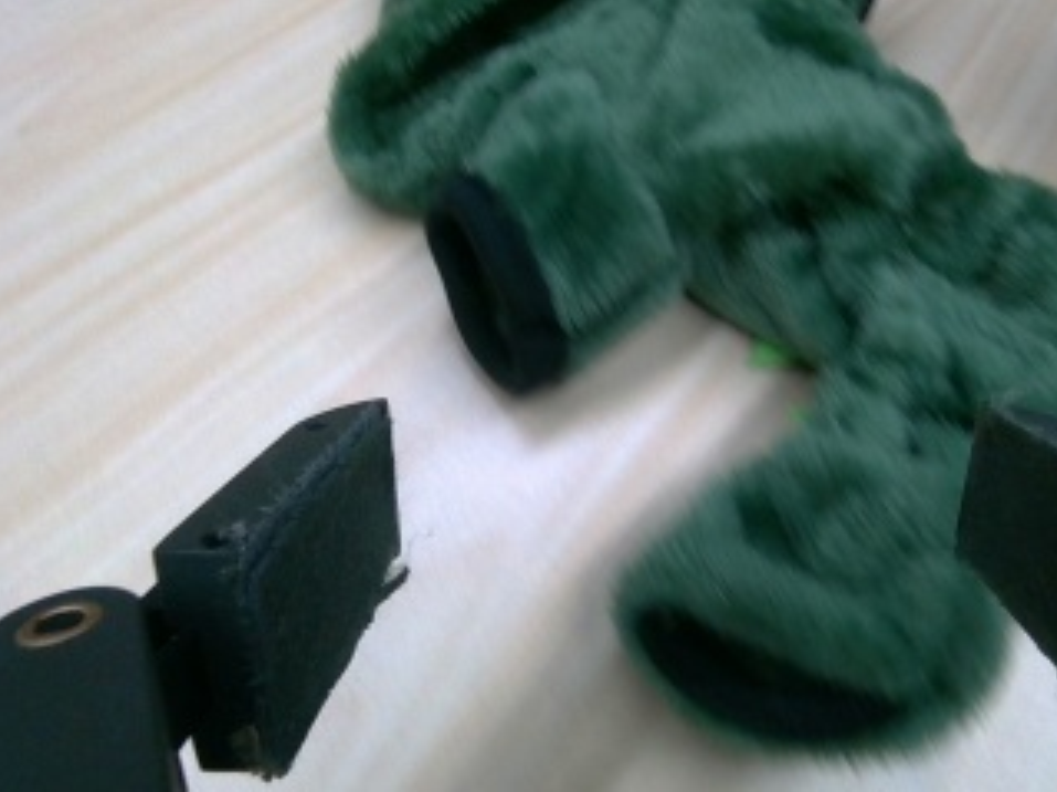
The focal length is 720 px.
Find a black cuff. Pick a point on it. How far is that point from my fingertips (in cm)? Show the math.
Where the fingertips would meet: pixel (681, 435), depth ≈ 11.2 cm
Black cuff: pixel (492, 276), depth ≈ 15.0 cm
Ahead = object depth − fingertip depth = 15.0 − 11.2 = 3.8 cm
Right of the fingertips ≈ -3.6 cm
Down from the fingertips ≈ -3.1 cm
Distance = √(ahead² + right² + down²) = √(3.8² + (-3.6)² + (-3.1)²) = 6.1 cm
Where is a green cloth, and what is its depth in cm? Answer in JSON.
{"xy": [647, 150], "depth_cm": 16.5}
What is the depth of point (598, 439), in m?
0.17
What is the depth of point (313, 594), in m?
0.07
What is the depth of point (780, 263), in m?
0.17
